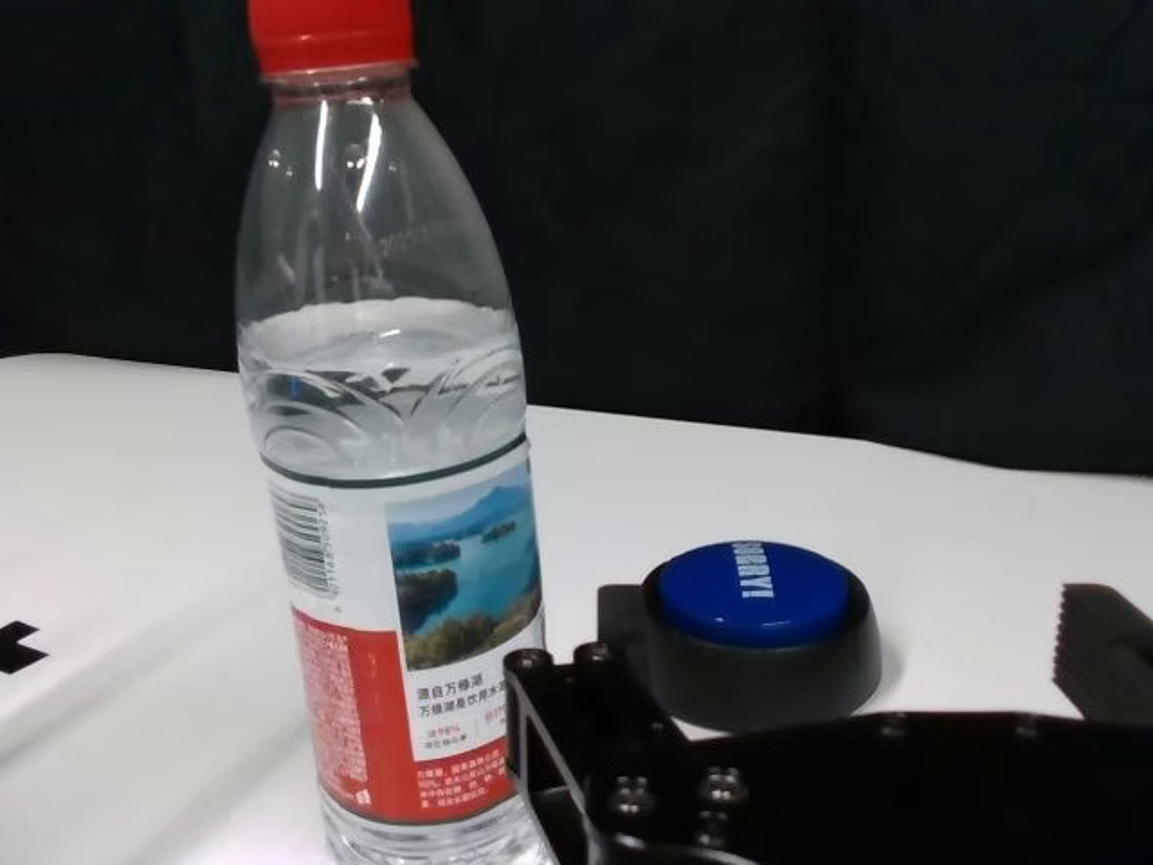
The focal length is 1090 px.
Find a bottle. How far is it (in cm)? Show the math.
Location: (382, 373)
Edges: (256, 442), (523, 420)
Size in the image = sqrt((523 - 256)**2 + (442 - 420)**2) = 268 px
Physical size ~ 5.8 cm
Depth = focal length * physical size / size in the image = 1090 * 5.8 / 268 = 23.6 cm
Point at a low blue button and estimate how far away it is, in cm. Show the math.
Location: (743, 593)
Edges: (660, 593), (847, 593)
Size in the image = 847 - 660 = 187 px
Physical size ~ 6.3 cm
Depth = focal length * physical size / size in the image = 1090 * 6.3 / 187 = 36.7 cm
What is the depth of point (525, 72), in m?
0.577
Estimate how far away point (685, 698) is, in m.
0.355
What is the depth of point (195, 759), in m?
0.351
